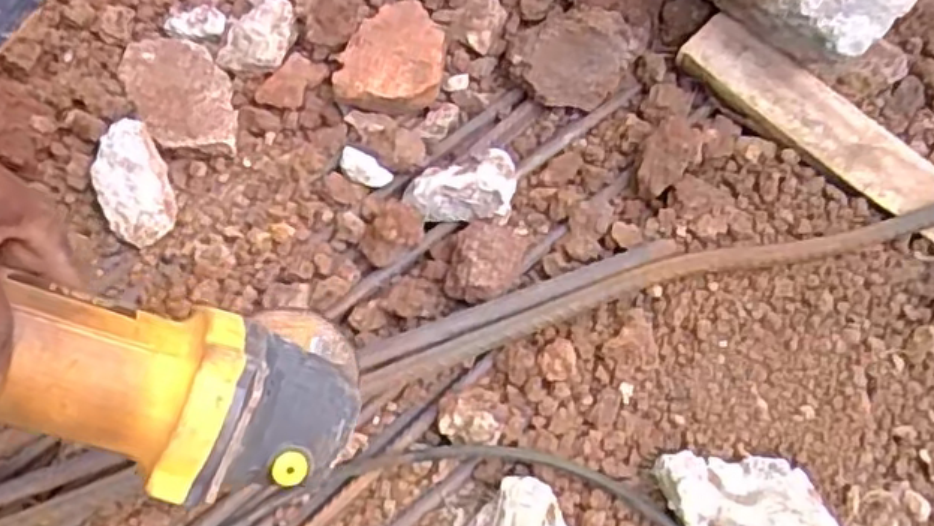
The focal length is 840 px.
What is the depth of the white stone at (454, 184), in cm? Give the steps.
Edge pixels: (404, 201), (515, 163)
Actual span ~ 8.1 cm
Span in pixels = sqrt((515 - 404)**2 + (201 - 163)**2) = 117 px
Distance = focal length * actual span / span in pixels = 840 * 8.1 / 117 = 58.2 cm
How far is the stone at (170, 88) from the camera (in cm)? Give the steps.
Edge pixels: (118, 80), (231, 80)
Actual span ~ 8.4 cm
Span in pixels = 231 - 118 = 113 px
Distance = focal length * actual span / span in pixels = 840 * 8.4 / 113 = 62.4 cm
